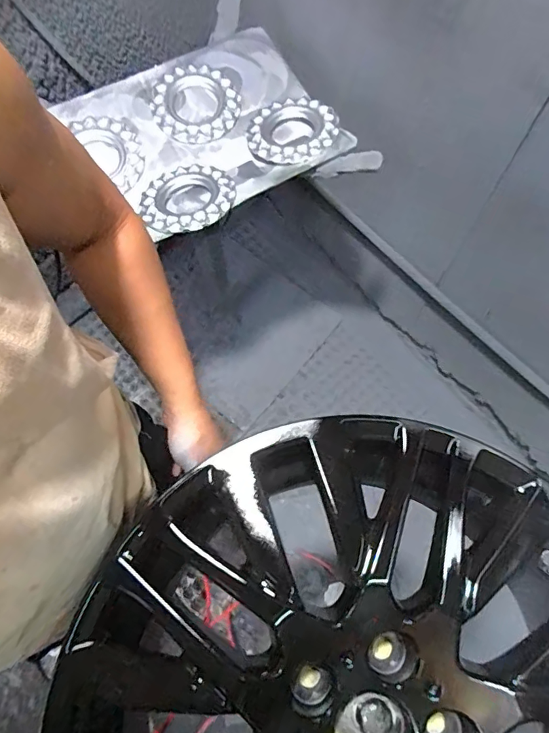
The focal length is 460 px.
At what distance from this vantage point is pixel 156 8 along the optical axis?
1.112 meters

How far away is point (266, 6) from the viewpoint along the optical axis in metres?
1.151

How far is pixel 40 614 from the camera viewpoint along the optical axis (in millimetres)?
362

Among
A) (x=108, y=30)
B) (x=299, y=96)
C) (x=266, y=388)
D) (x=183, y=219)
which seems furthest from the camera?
(x=266, y=388)

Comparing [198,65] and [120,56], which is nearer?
[198,65]

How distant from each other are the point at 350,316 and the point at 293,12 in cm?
84.1

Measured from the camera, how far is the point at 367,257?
139.1 cm

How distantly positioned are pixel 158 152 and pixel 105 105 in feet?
0.491

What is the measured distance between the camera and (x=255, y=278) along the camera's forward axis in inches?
63.84

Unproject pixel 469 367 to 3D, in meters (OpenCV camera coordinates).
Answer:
(0.580, 0.003, 1.368)

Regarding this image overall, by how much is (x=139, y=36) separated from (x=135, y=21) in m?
0.028

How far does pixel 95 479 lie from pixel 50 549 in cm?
6.2

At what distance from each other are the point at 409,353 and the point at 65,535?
4.192ft

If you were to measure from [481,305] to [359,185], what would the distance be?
449mm

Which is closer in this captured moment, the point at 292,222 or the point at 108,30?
the point at 108,30

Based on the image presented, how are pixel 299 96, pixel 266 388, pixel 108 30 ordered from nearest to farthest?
pixel 299 96 → pixel 108 30 → pixel 266 388

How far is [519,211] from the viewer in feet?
3.018

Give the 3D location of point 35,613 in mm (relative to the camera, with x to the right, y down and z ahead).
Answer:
(-183, 189, 353)

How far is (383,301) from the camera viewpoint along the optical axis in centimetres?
148.1

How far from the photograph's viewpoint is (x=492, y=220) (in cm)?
98.5

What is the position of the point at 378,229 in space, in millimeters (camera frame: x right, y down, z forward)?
(281, -368, 1237)

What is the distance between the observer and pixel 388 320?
1.514 metres

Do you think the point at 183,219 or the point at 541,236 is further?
the point at 541,236
